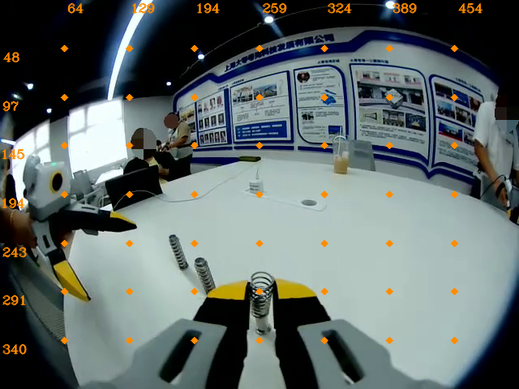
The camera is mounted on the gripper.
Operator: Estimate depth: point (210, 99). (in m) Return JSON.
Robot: {"value_m": 2.90}
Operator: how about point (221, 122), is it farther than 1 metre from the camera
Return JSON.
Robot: {"value": true}
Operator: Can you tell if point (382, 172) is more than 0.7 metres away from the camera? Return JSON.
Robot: {"value": true}
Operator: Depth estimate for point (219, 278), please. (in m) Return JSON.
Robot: {"value_m": 0.21}
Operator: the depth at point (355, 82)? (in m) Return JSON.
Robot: {"value_m": 1.40}
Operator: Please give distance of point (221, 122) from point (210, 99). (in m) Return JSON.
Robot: {"value_m": 0.65}
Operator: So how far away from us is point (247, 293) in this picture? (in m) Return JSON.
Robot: {"value_m": 0.09}
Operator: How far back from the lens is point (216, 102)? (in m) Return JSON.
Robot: {"value_m": 2.82}
